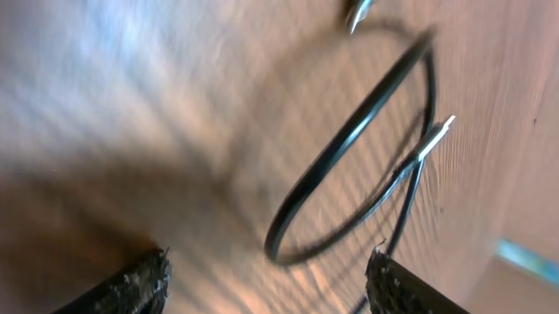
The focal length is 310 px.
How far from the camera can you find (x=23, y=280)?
0.072 meters

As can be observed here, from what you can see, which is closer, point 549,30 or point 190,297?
point 190,297

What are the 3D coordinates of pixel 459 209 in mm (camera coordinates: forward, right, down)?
(337, 194, 56)

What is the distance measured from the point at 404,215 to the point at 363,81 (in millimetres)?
127

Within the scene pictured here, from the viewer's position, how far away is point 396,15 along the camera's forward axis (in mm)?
134

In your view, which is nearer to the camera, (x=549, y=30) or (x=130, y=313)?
(x=130, y=313)

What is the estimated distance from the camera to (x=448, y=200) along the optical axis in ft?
0.973

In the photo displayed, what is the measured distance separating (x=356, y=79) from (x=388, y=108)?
0.035 m

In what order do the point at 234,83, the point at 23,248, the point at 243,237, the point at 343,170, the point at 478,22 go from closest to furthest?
1. the point at 23,248
2. the point at 234,83
3. the point at 243,237
4. the point at 343,170
5. the point at 478,22

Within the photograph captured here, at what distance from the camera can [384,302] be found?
0.275ft

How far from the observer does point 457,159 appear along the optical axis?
0.265 m

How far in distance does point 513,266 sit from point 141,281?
88.1cm

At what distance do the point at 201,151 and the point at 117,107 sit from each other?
2.7cm

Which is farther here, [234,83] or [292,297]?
[292,297]

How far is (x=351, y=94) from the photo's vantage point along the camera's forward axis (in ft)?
0.434

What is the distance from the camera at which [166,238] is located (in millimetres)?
95

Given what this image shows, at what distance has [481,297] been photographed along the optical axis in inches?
27.33

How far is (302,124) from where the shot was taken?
0.119 metres

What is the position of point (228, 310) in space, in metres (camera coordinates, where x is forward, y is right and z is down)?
(0.130, -0.022, 0.065)

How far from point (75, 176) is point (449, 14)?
185mm

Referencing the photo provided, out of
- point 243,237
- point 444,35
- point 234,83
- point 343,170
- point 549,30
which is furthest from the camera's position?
point 549,30

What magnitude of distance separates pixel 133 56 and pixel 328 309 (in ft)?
0.619

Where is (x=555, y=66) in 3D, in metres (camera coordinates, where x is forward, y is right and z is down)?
(0.376, 0.330, -0.108)
